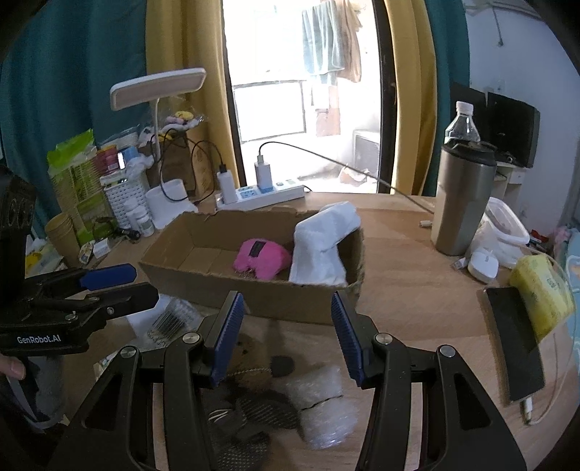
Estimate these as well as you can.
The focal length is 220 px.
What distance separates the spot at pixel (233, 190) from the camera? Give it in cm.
Its depth is about 41.9 cm.
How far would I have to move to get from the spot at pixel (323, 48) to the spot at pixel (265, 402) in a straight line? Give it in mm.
Just about 1813 mm.
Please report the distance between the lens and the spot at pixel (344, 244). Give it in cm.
Somewhere near 28.8 cm.
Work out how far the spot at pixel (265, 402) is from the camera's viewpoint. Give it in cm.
Estimated at 14.8 cm.
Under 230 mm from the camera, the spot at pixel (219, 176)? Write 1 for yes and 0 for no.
0
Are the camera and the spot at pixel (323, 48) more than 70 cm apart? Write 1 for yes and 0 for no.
1
